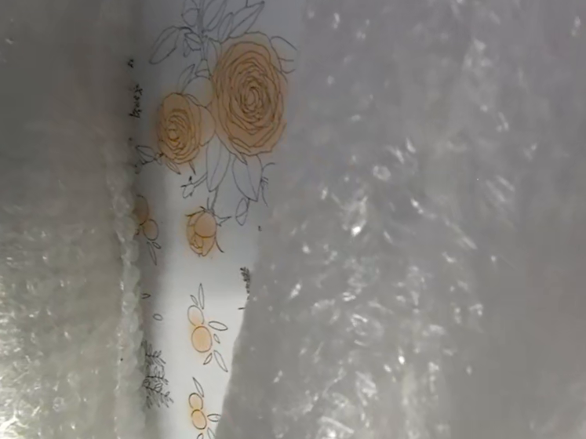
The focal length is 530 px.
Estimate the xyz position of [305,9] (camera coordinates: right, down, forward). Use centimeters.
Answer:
(0.7, -6.7, 20.5)

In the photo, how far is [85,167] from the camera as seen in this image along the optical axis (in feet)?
0.792

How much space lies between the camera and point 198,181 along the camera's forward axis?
0.812ft

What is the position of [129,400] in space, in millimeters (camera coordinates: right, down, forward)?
(-70, 77, 259)

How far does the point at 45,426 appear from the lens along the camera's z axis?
24.0 centimetres

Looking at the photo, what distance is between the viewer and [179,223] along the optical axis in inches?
10.12

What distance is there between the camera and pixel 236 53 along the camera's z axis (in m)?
0.229

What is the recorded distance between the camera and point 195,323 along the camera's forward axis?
0.837 ft

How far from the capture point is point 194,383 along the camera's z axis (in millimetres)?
258

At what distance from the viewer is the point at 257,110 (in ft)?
0.731

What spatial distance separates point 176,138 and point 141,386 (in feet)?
0.377

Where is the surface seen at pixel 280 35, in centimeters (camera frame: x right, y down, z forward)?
(-0.1, -6.0, 21.4)

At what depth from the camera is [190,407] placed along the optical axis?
0.262 m
